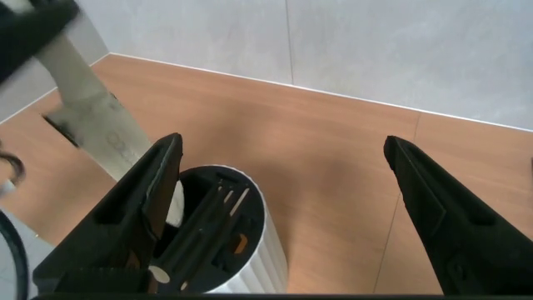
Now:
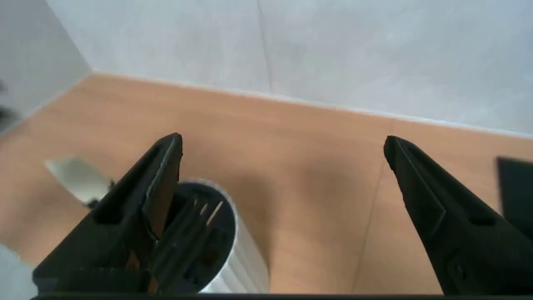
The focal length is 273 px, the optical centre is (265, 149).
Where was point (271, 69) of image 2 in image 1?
[295, 57]
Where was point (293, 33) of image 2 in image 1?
[321, 20]
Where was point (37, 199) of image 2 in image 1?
[57, 179]
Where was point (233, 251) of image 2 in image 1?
[263, 238]
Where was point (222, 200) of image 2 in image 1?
[249, 186]
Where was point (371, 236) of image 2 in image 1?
[395, 232]
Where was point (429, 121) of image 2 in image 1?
[458, 117]
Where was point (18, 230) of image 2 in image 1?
[39, 208]
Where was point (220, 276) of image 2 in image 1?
[249, 264]
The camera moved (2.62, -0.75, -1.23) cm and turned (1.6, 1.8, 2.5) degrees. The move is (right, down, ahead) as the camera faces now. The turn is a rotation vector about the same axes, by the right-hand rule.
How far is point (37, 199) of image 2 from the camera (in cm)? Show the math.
Same point in image 1: (57, 179)
Lens distortion: small
Corrected for the turn = (57, 179) rotated by (-1.6, -1.8, -2.5) degrees = (44, 197)
Disparity in x = 44 - 37 = 7 px, too small to triangulate
Depth by eye ≈ 67.2 cm
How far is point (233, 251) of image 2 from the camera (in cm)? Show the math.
Same point in image 1: (263, 238)
Lens distortion: small
Corrected for the turn = (263, 238) rotated by (-1.6, -1.8, -2.5) degrees = (258, 247)
Disparity in x = 258 - 233 = 25 px
Pixels from centre = 258 - 265 = -7 px
Depth = (focal length · move right - pixels from centre · move ahead) / disparity = (273 · 2.62 - (-7) · (-1.23)) / 25 = (715.26 - 8.61) / 25 = 706.65 / 25 = 28.3 cm
